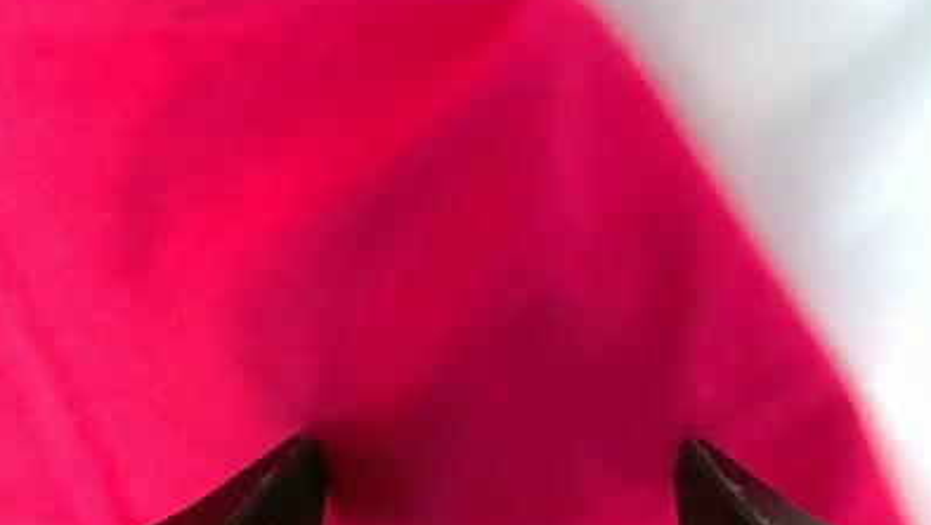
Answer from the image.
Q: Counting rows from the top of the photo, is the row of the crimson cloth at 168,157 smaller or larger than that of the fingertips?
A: smaller
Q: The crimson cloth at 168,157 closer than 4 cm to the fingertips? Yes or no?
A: no
